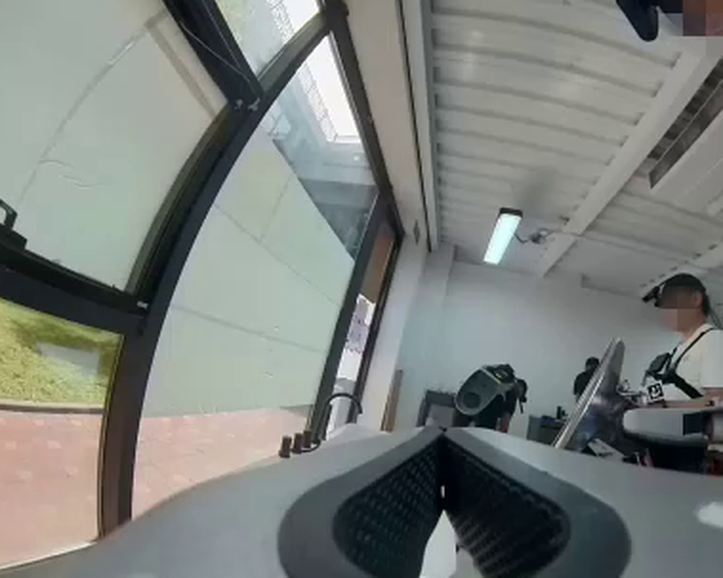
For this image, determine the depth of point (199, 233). It's about 1.024 m away.
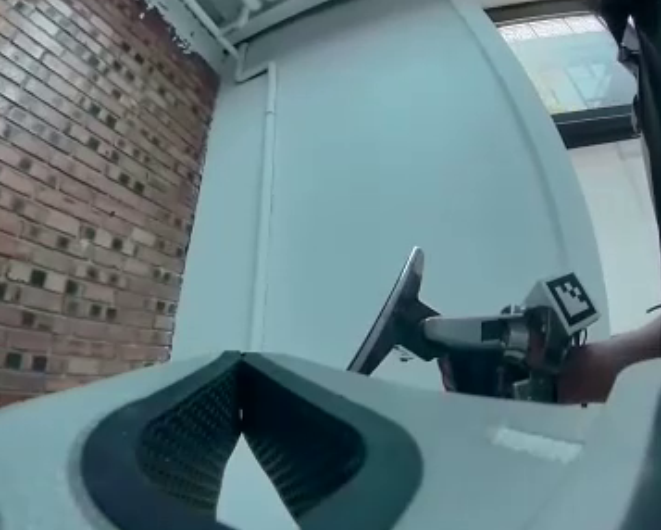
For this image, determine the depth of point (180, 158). It's about 1.039 m away.
